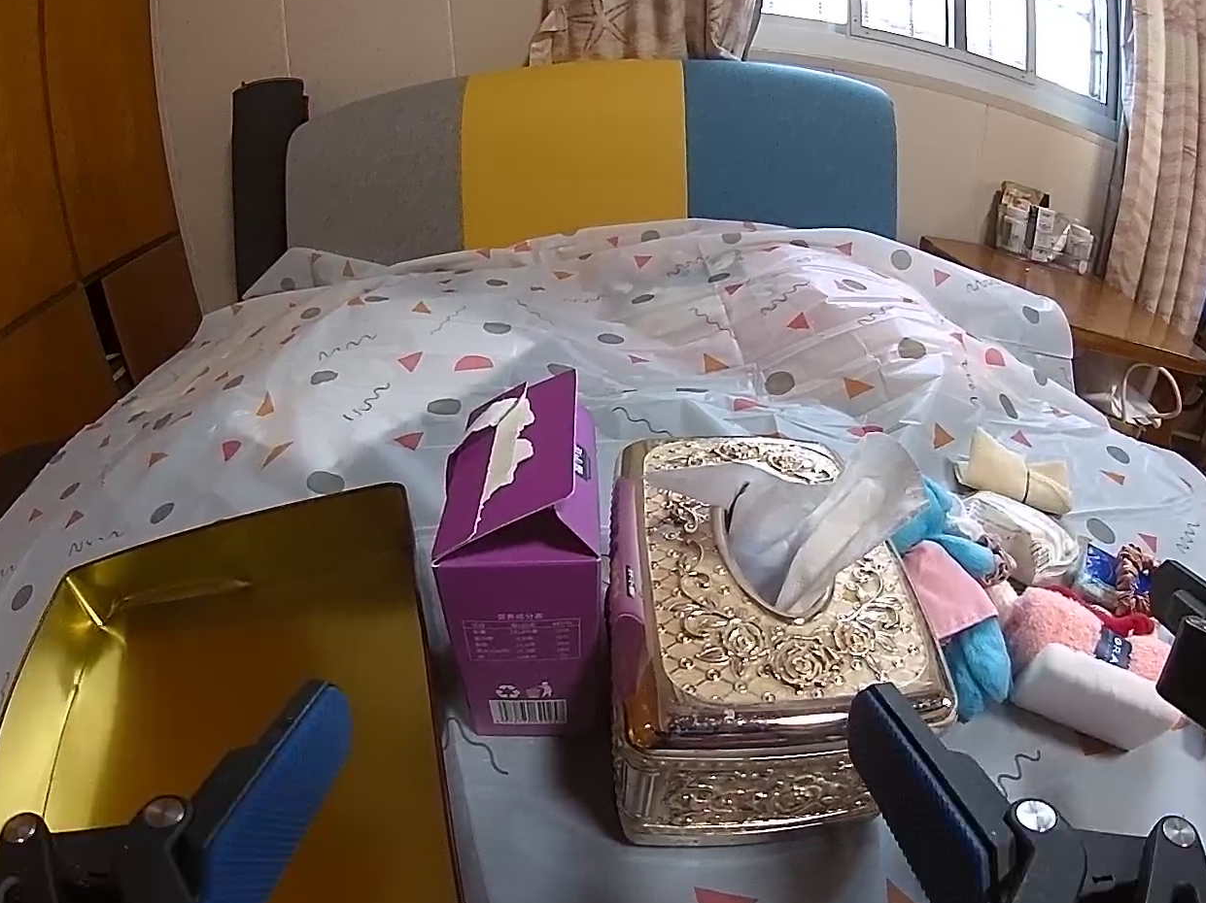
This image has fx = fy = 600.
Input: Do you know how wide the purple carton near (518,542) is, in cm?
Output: 5.9 cm
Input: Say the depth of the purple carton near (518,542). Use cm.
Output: 20.7 cm
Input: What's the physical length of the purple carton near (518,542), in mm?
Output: 157 mm
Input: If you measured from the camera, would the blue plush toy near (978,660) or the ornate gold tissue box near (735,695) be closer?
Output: the ornate gold tissue box
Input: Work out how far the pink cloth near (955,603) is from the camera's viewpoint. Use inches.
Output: 11.0 in
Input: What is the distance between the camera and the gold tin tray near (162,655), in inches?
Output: 12.0 in
